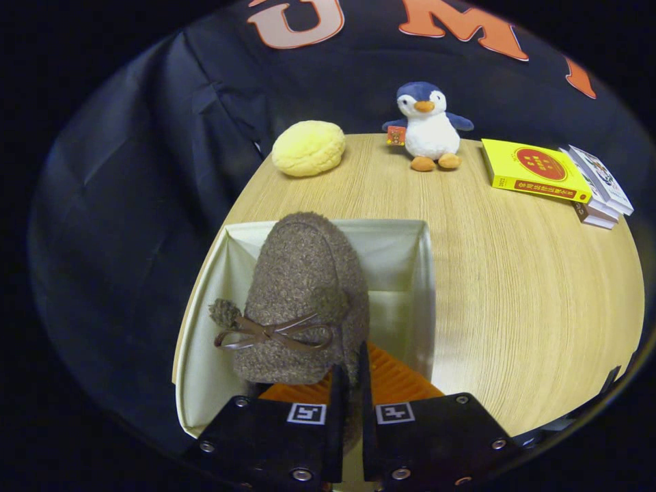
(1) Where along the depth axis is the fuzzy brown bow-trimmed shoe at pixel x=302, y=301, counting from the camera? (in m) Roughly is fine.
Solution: Its depth is about 0.13 meters.
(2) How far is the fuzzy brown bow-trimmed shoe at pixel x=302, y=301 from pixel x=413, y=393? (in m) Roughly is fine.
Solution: Around 0.08 meters, point to point.
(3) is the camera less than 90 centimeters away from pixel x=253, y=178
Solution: yep
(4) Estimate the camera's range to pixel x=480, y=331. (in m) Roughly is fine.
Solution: Somewhere near 0.23 meters.
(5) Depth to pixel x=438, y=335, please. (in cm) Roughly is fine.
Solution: Roughly 25 centimeters from the viewpoint.
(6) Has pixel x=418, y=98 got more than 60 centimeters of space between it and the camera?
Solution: nope
